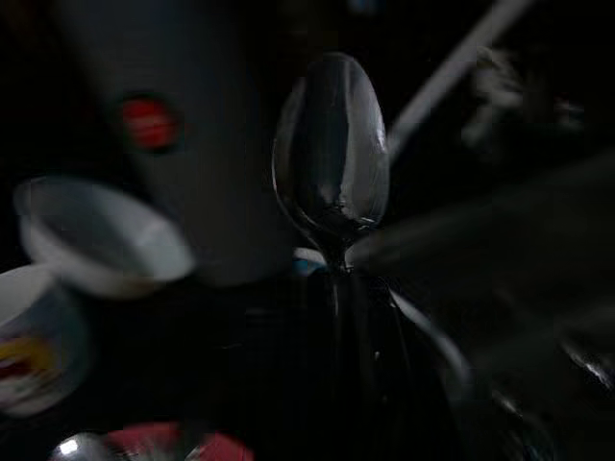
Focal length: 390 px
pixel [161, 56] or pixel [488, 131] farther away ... pixel [488, 131]
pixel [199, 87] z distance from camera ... 26.9 cm
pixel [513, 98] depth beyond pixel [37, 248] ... 8.8 cm
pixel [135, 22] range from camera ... 24.1 cm
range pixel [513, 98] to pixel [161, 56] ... 32.6 cm
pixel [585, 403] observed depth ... 40.4 cm
